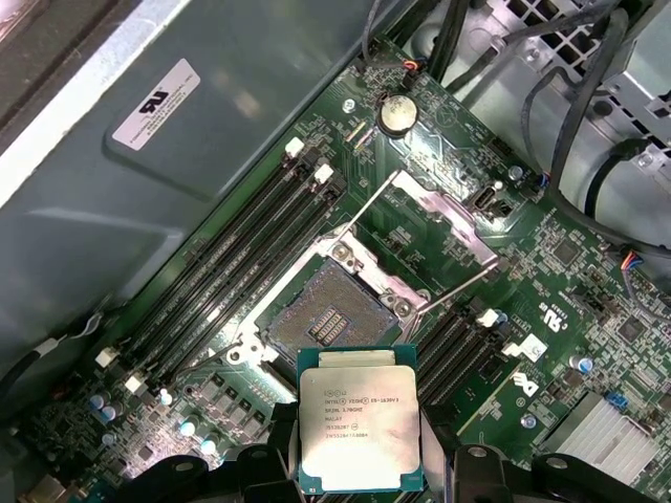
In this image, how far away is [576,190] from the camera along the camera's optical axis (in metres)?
0.248

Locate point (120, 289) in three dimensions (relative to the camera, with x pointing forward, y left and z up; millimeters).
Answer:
(221, 115, -18)

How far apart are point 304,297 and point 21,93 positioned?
0.537ft

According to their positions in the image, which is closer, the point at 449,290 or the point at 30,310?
the point at 30,310

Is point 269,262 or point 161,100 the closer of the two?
point 161,100

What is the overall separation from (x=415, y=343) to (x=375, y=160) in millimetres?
104

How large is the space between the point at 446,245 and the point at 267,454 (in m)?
0.159

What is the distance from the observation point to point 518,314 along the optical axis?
0.234 metres

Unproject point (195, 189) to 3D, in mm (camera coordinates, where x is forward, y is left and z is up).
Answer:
(195, 66, 32)

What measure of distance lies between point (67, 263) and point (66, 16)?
0.094 meters

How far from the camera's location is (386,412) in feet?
0.475

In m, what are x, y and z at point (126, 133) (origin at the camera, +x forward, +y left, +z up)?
(0.118, 0.060, 0.035)

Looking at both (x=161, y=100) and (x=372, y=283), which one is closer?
(x=161, y=100)

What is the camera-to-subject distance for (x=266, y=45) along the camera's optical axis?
5.77 inches

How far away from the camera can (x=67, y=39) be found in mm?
82

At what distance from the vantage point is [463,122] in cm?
23.3

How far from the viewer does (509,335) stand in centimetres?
21.7

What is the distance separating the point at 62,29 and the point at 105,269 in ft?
0.399

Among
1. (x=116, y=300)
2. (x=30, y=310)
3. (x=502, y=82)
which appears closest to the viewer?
(x=30, y=310)

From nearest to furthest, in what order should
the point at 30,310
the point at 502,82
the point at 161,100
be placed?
the point at 161,100, the point at 30,310, the point at 502,82

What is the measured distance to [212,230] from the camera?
0.230m

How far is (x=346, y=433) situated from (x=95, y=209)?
0.114 meters

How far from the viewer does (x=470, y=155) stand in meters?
0.233
